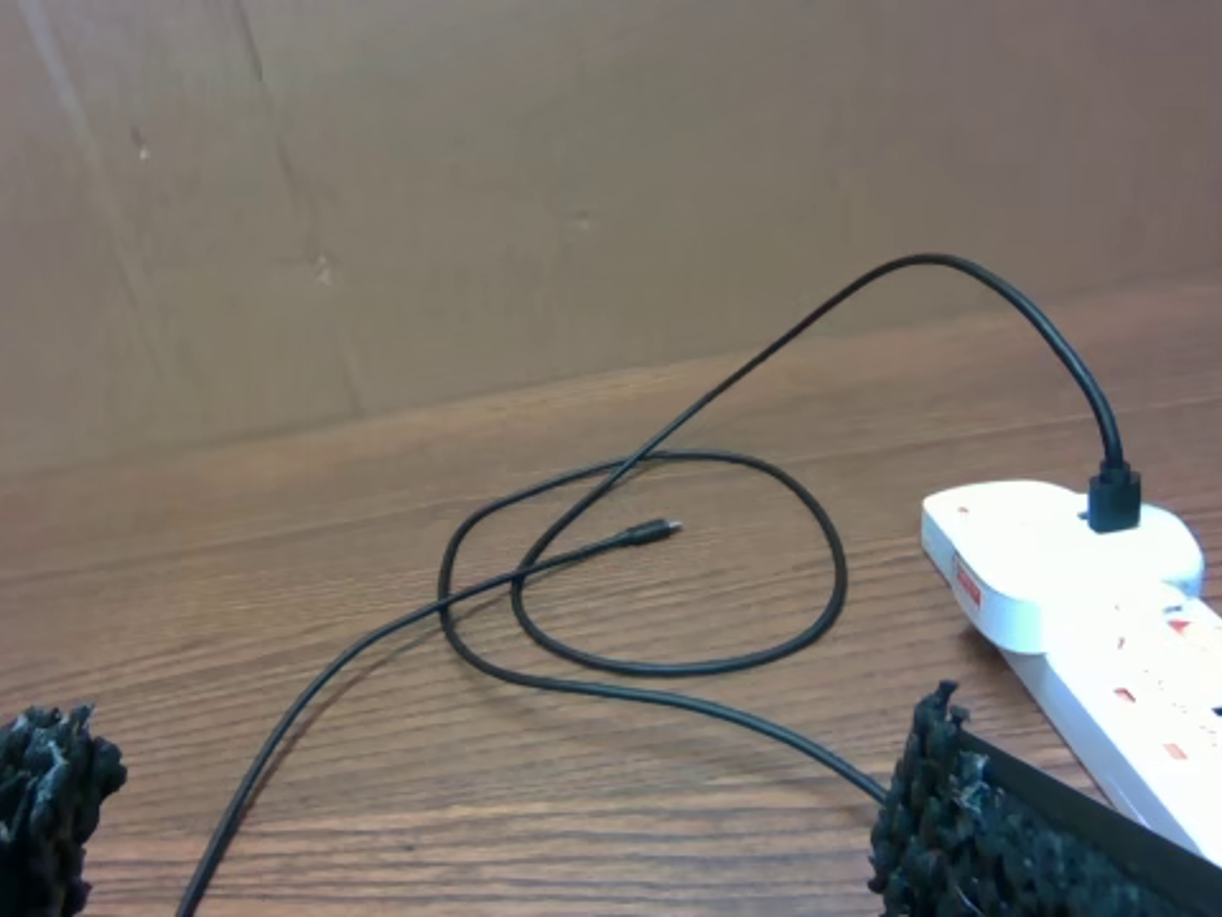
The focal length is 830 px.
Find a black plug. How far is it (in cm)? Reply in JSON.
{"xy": [1113, 485], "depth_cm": 26.8}
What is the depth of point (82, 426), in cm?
67.3
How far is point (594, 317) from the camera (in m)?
0.60
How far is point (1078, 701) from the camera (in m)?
0.26
